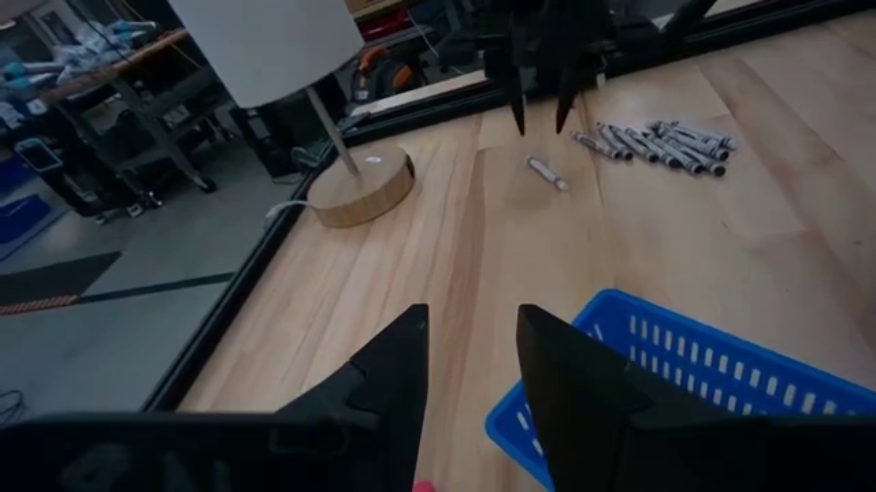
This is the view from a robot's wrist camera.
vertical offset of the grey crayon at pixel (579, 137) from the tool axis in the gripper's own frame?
Up by 0.5cm.
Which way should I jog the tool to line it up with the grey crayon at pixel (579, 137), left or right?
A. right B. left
A
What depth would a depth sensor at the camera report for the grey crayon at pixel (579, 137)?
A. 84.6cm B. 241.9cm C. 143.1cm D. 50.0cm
D
